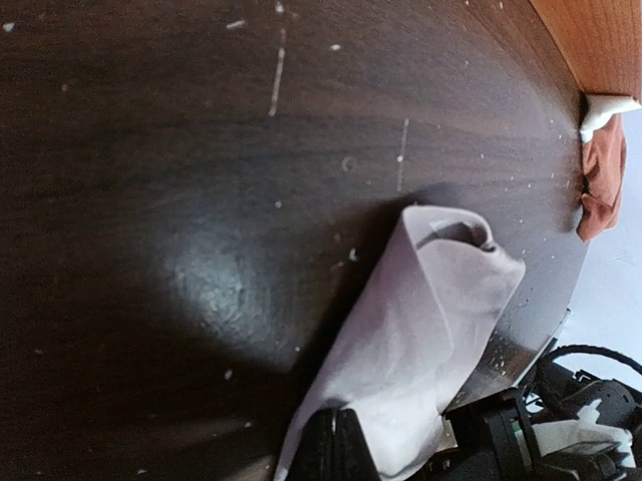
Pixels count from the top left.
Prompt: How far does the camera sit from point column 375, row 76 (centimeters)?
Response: 6.6

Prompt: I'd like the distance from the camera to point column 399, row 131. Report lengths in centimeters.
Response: 7.7

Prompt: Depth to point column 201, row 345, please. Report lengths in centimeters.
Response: 6.1

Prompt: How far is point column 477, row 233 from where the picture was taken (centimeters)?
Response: 10.7

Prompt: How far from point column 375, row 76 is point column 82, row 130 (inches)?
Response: 2.3

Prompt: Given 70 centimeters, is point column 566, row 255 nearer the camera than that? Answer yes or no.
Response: yes

